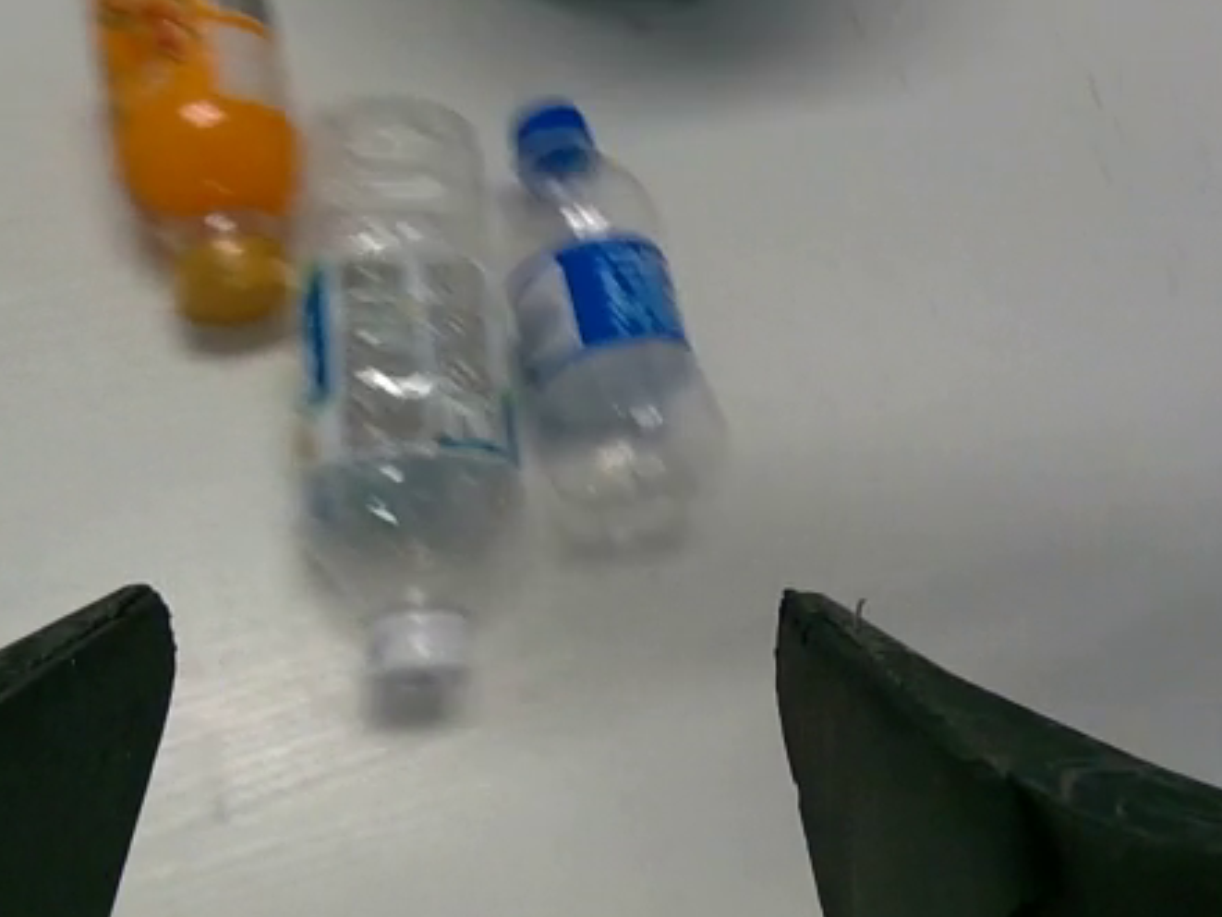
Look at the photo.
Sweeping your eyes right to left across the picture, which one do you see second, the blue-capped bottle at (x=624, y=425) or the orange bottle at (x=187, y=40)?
the orange bottle
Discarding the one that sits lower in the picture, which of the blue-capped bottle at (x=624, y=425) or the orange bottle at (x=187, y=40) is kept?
the orange bottle
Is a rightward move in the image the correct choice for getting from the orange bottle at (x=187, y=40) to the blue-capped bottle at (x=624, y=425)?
yes
